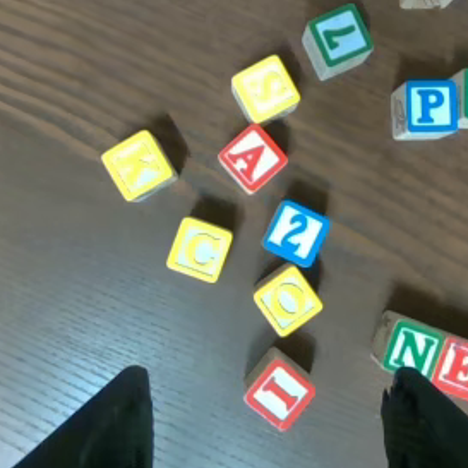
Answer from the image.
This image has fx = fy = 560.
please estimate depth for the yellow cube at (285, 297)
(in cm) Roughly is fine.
The depth is 31 cm.

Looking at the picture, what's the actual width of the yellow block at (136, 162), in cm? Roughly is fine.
About 3 cm, judging by the image.

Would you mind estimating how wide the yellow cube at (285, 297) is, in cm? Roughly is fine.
Roughly 3 cm.

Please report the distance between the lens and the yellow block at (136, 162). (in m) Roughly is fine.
Roughly 0.31 m.

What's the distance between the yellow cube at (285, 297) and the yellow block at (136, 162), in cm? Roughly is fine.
11 cm

